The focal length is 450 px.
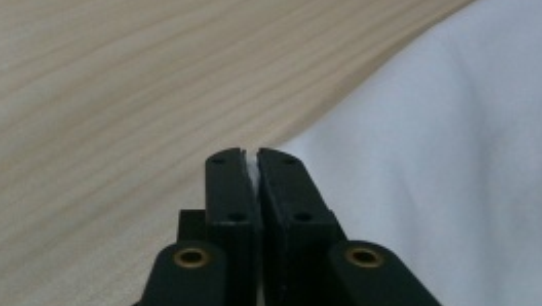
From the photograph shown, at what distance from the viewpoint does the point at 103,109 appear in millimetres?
171

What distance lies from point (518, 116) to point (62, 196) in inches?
7.53

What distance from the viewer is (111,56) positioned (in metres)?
0.187

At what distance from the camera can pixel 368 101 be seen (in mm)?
182

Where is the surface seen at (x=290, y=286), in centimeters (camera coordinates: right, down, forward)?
(0.3, 2.3, 7.8)

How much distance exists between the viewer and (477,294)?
150mm

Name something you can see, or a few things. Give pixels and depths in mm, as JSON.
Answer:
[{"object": "cloth", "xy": [487, 163], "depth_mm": 190}]

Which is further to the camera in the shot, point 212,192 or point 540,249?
point 540,249

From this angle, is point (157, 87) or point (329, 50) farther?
point (329, 50)

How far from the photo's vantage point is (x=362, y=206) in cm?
15.7

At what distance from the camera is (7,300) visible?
0.125 m

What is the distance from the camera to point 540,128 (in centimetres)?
20.7

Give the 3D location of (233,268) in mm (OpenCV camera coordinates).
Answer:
(-7, 21, 79)

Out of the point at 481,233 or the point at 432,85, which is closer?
the point at 481,233

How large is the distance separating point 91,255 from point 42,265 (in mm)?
15

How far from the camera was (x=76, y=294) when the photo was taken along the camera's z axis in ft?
0.429

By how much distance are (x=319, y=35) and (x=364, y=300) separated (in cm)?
18.0

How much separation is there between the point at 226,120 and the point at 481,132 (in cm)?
10.6
